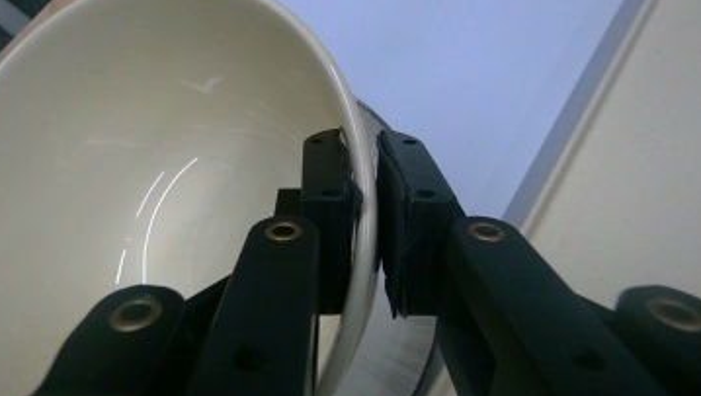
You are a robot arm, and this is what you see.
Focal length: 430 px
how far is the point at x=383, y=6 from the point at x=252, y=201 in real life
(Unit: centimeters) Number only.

14.1

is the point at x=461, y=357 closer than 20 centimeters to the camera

yes

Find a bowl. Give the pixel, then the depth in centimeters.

x=112, y=196, 16.7 centimeters

